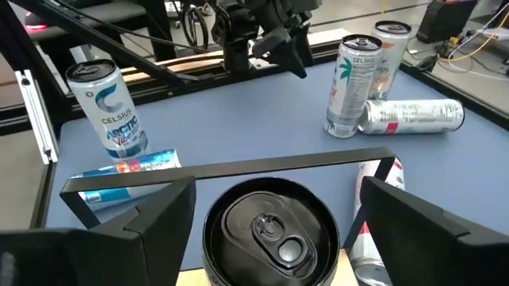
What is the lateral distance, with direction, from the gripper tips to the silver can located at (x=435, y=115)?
Right: 27.1 centimeters
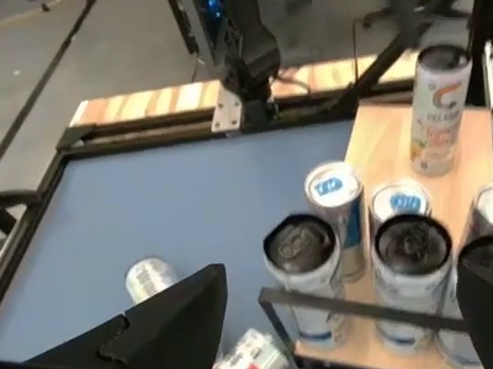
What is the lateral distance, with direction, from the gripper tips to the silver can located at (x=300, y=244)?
Left: 1.5 centimeters
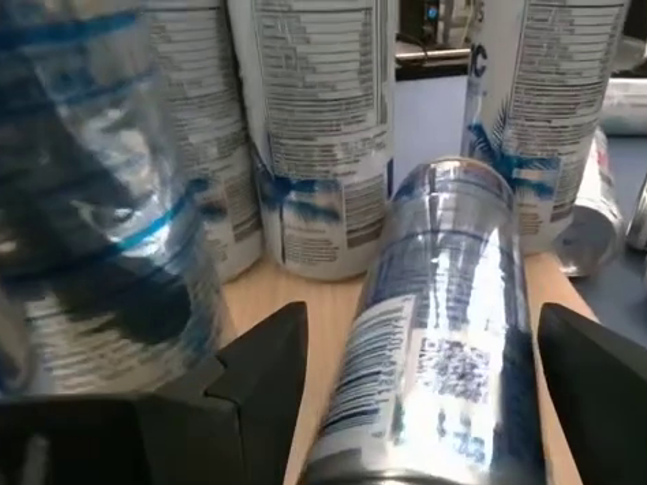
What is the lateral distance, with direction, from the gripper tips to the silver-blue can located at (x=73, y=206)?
Left: 7.6 centimeters
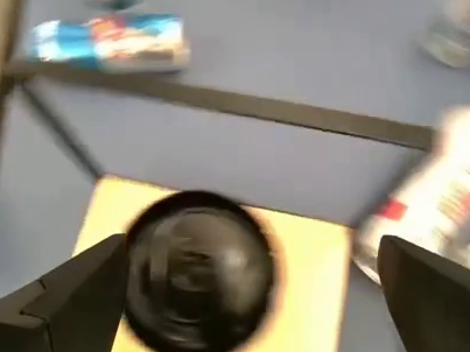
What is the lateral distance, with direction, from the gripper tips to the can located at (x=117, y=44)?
Left: 10.9 centimeters
